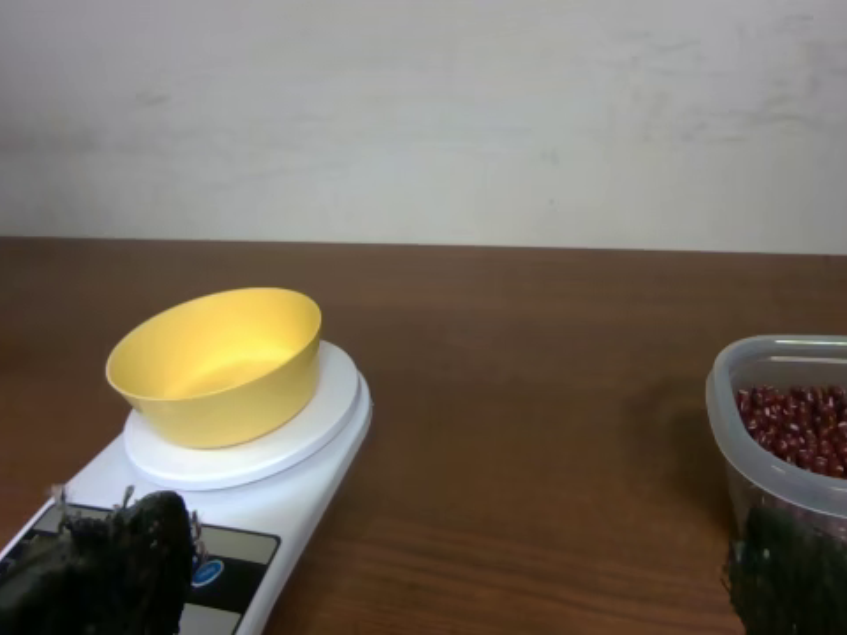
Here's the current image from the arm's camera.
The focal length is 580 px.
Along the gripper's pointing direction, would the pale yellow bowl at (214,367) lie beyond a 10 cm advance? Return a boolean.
True
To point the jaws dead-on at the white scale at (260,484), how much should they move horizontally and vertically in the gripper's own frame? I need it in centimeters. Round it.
12 cm to the left / 14 cm down.
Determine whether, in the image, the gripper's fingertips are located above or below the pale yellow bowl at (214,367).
Below.
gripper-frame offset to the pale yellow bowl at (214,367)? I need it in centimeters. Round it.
17 cm to the left / 12 cm down / 26 cm forward.
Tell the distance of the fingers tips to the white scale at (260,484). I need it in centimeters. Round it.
25 cm.
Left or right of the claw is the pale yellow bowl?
Left.
